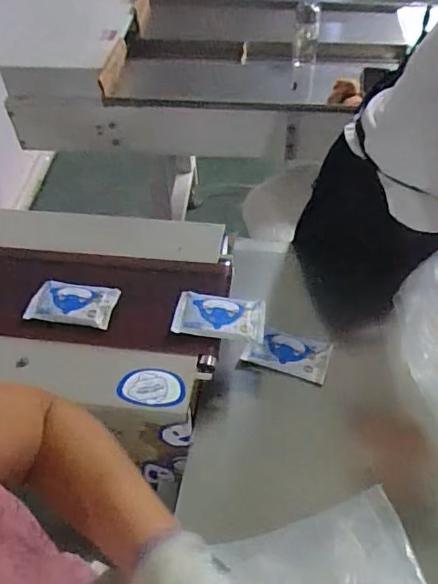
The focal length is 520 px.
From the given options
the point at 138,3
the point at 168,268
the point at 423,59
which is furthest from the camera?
the point at 138,3

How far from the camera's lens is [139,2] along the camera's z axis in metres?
1.534

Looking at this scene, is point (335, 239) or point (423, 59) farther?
point (335, 239)

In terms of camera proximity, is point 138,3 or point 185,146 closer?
point 185,146

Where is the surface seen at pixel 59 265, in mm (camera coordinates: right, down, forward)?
(-277, -45, 918)

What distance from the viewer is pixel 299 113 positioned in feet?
4.158

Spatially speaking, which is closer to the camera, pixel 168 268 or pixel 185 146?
pixel 168 268

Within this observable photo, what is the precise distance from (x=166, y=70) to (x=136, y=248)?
2.324 feet

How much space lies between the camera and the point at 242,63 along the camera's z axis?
1421 millimetres

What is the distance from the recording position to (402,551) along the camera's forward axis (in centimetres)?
62.1

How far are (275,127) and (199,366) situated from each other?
78.8cm

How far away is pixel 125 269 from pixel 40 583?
656 mm

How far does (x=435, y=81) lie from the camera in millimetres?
693

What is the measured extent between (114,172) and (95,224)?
894mm

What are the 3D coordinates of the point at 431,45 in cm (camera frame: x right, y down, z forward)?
(28.8, -33.4, 71.0)

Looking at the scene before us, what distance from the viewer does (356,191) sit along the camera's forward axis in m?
0.886

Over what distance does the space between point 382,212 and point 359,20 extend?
1019 mm

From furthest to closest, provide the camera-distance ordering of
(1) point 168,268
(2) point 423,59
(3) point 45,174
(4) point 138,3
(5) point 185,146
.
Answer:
(3) point 45,174 → (4) point 138,3 → (5) point 185,146 → (1) point 168,268 → (2) point 423,59

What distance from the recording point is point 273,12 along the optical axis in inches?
58.75

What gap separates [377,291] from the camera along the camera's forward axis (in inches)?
39.57

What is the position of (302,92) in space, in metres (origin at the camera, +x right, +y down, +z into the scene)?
(0.215, -0.509, 1.346)

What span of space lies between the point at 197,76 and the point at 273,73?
8.27 inches

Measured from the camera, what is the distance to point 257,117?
129.8 centimetres
